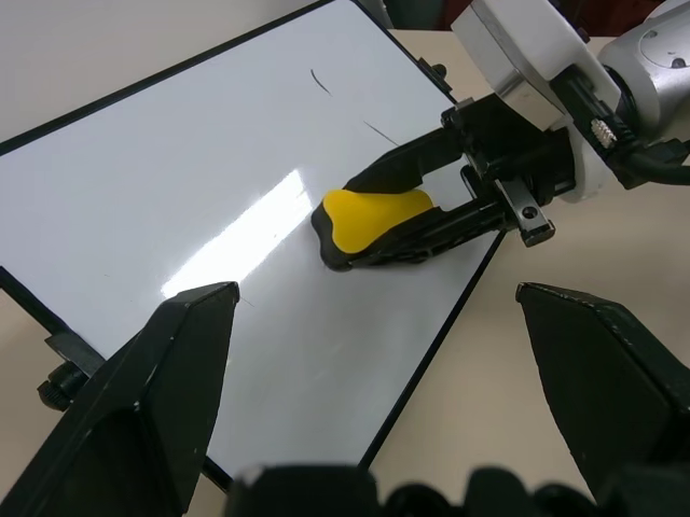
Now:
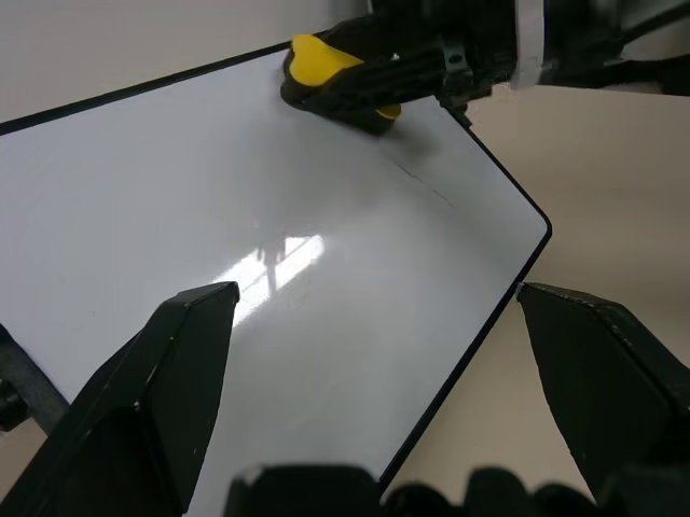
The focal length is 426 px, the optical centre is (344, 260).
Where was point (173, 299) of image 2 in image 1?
on the gripper
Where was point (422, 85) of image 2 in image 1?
moved
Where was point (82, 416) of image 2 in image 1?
on the gripper
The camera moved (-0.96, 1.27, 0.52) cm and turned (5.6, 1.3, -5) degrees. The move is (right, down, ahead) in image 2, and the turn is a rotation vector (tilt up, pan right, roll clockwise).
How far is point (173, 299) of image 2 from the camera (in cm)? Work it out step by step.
Match in image 1: it moves with the camera, so can't triangulate
Depth by eye ≈ 8.3 cm
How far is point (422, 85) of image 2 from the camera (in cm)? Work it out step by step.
Match in image 1: it moved, so can't triangulate
Depth by eye ≈ 21.0 cm
